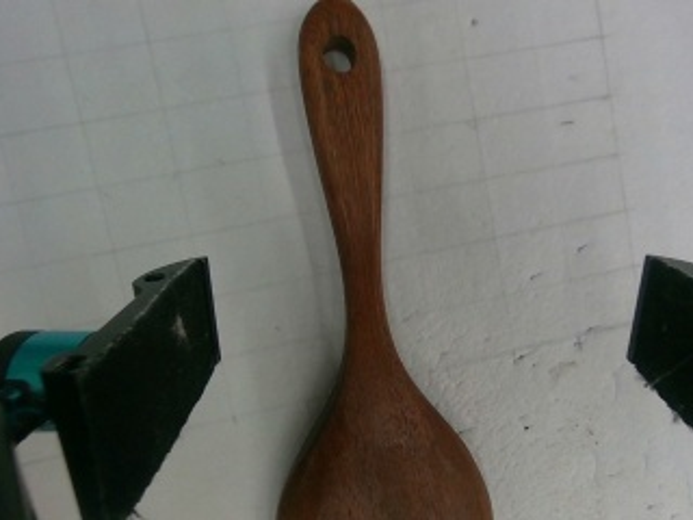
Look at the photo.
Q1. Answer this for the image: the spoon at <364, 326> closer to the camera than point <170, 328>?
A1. No.

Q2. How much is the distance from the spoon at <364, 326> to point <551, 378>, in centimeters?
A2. Measured in 3D, the distance from the spoon at <364, 326> to point <551, 378> is 7.1 centimeters.

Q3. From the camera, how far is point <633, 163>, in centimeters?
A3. In camera coordinates, point <633, 163> has a depth of 15.5 centimeters.

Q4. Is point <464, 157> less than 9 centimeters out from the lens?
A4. No.

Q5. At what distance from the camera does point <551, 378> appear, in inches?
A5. Measured from the camera, point <551, 378> is 6.3 inches away.

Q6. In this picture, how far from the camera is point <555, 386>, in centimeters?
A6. Point <555, 386> has a depth from the camera of 16.1 centimeters.

